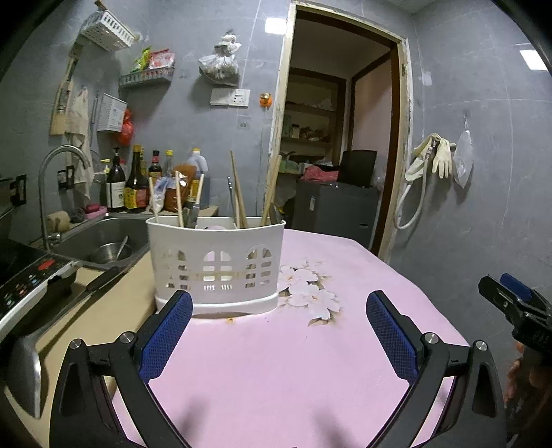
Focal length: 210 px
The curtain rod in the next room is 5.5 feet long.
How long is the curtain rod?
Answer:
The curtain rod is 5.5 feet long.
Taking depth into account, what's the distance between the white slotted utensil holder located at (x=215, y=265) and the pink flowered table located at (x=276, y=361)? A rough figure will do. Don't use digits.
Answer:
thirteen centimetres
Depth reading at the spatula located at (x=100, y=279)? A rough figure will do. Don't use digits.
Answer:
twenty-four centimetres
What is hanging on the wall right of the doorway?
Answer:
Gloves, a hose and a plastic bag.
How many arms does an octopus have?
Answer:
An octopus has eight arms.
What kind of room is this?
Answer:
It looks like a kitchen with grey walls.
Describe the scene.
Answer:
A pink table with a flower print stands in a grey-walled kitchen, with a white slotted basket of utensils on it. To the left are a sink, a stove and a row of bottles, and behind is a tall open doorway. Black gripper fingers reach in from the bottom of the view.
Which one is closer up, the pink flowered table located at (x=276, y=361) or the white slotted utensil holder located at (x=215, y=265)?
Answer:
the pink flowered table
